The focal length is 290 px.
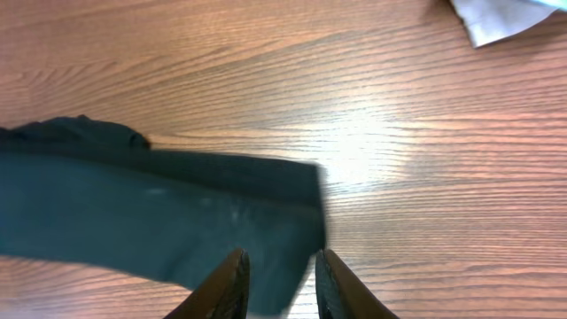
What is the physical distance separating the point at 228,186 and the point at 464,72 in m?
0.314

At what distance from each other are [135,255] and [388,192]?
33.6 cm

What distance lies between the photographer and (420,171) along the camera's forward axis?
1.080ft

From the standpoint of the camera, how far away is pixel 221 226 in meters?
0.358

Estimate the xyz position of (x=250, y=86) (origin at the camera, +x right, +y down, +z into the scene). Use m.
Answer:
(-0.041, -0.097, 0.388)

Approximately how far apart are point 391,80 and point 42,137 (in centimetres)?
50.6

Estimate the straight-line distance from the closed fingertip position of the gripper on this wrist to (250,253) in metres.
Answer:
0.268

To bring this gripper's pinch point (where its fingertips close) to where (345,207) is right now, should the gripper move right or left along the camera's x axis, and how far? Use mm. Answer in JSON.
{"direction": "right", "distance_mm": 77}

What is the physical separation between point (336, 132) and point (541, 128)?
8.62 inches

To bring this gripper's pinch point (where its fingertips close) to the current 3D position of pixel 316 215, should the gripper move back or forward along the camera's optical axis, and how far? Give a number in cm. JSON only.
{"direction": "forward", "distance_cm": 25.2}

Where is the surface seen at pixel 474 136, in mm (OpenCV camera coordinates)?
(218, -25, 321)

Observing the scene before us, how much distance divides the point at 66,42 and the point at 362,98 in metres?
0.485

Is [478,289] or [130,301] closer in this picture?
[478,289]

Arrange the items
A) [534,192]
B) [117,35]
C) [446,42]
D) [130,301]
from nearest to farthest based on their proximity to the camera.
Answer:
[534,192]
[446,42]
[130,301]
[117,35]

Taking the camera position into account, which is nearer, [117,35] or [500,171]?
[500,171]

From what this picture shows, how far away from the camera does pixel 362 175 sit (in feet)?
1.125

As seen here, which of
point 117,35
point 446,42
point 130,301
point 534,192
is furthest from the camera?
point 117,35

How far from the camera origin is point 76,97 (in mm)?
452

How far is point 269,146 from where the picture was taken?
1.222 ft

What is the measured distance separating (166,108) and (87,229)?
198mm

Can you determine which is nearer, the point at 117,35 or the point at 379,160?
the point at 379,160

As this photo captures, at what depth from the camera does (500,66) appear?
0.324 meters

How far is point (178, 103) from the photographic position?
1.344ft

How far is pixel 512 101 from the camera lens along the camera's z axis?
1.039ft

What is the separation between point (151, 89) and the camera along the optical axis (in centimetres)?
42.3

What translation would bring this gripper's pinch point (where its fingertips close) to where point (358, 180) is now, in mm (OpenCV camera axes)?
(93, -8, 249)

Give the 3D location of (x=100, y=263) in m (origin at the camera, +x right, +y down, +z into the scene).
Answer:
(-0.252, 0.147, 0.398)
